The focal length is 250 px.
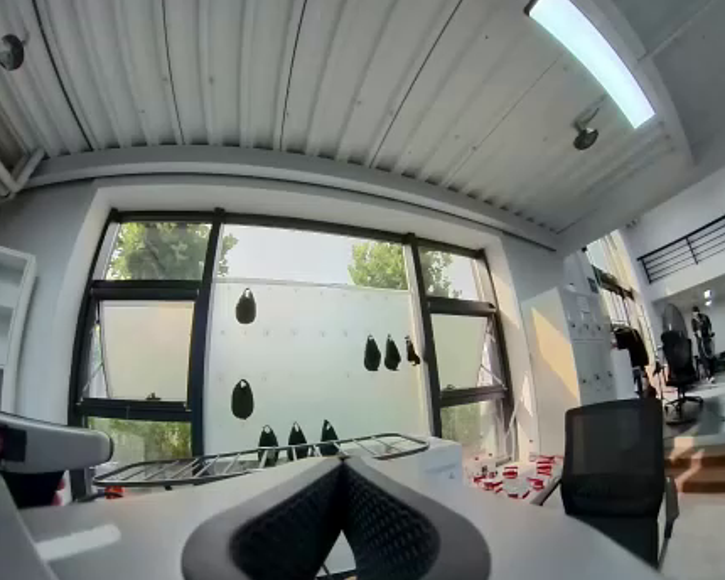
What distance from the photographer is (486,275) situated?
265.4 cm

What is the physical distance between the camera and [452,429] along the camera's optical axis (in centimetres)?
198.1

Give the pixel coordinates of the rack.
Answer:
[263, 459]

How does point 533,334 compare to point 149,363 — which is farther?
point 533,334

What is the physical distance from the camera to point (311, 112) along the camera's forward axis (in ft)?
5.19

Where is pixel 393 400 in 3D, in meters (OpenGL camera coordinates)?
(0.247, -0.836, -1.820)

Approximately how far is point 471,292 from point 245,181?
2313 millimetres

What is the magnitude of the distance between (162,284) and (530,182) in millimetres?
3230

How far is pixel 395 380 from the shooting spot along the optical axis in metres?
1.89

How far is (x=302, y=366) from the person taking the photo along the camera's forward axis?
169.0 centimetres

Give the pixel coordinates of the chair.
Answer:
(616,466)

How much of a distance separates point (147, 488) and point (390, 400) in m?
1.60

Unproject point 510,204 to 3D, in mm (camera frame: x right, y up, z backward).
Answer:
(1559, 939, -2529)

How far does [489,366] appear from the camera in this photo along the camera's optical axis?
2.33 metres

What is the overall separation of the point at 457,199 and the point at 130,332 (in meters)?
2.92

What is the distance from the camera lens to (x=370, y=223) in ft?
7.43

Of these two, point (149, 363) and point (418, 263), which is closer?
point (149, 363)

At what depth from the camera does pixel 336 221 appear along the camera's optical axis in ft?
7.27

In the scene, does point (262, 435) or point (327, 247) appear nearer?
point (262, 435)
